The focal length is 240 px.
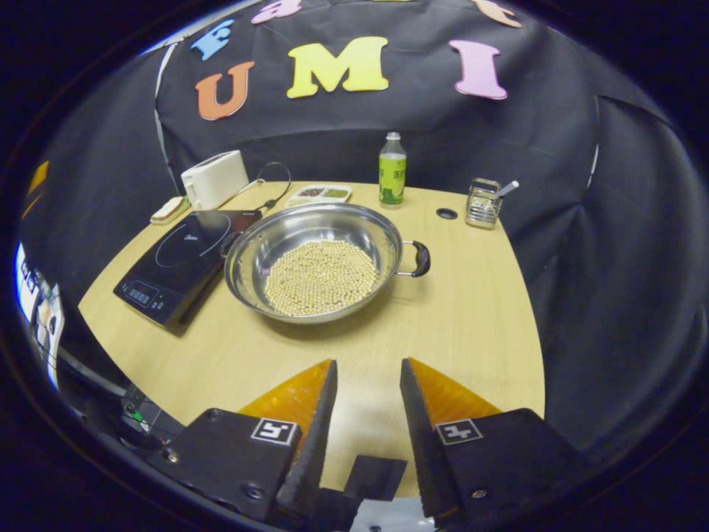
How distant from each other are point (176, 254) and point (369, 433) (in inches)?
20.25

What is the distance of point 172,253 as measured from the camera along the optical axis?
16.09 inches

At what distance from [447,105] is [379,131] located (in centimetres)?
25.3

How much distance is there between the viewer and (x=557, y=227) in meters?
0.68

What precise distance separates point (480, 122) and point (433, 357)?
0.78 m

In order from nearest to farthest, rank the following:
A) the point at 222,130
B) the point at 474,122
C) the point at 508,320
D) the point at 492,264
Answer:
the point at 508,320 < the point at 492,264 < the point at 474,122 < the point at 222,130

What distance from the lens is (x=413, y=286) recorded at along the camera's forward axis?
0.38m

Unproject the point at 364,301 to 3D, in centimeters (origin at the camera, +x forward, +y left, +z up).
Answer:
(27.9, -1.2, -4.9)

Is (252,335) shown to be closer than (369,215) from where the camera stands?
Yes

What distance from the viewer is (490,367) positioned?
9.79 inches

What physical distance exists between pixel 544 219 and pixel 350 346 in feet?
2.96

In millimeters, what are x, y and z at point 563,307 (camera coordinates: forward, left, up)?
(625, -801, -173)

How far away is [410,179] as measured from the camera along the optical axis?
75.8cm

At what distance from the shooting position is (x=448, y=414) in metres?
0.07

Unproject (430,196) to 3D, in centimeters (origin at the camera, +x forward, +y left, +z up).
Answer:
(63.6, -21.8, 23.3)

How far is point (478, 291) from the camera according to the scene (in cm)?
35.5

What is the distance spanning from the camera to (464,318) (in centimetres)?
31.8

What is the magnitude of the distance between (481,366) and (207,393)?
385 millimetres

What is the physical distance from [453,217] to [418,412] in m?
0.55

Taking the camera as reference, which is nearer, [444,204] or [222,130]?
[444,204]

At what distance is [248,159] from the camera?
31.79 inches

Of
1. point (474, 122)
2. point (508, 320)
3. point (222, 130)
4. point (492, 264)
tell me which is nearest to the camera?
point (508, 320)
